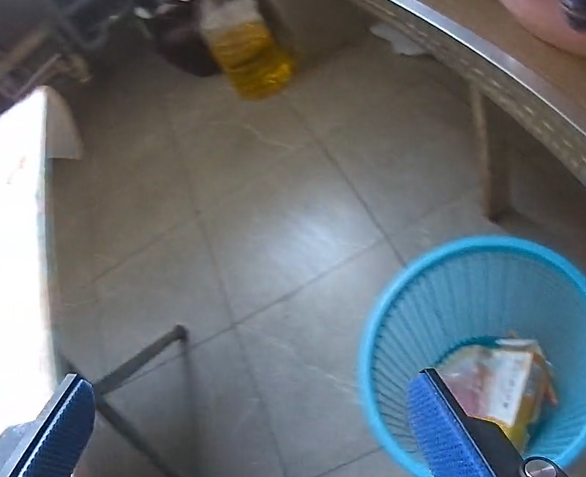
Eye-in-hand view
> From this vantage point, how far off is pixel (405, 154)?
0.812 m
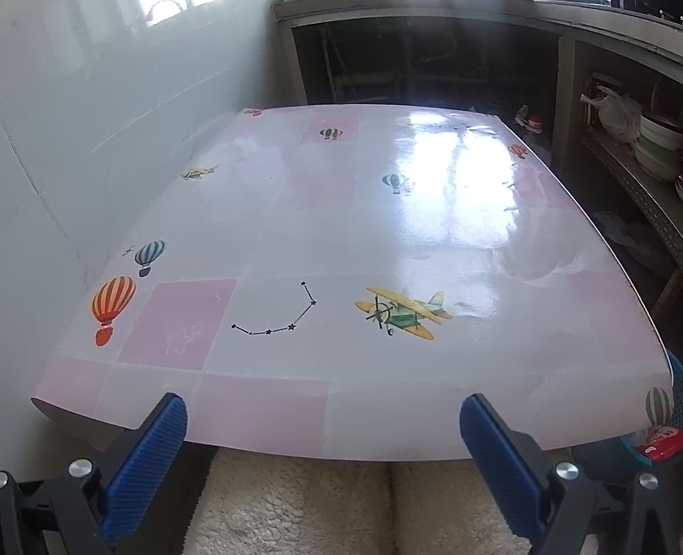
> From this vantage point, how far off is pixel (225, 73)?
0.707 m
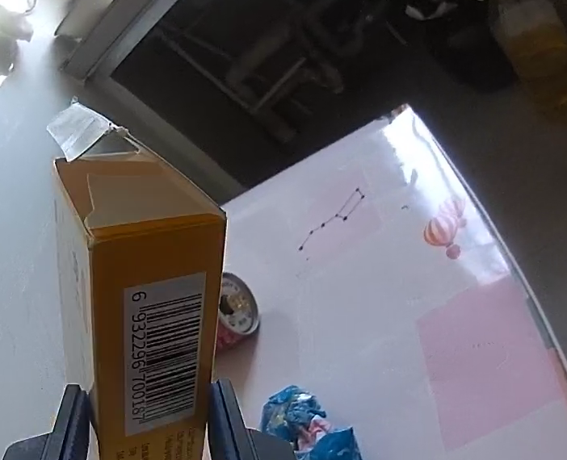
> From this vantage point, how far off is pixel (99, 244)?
0.081 m
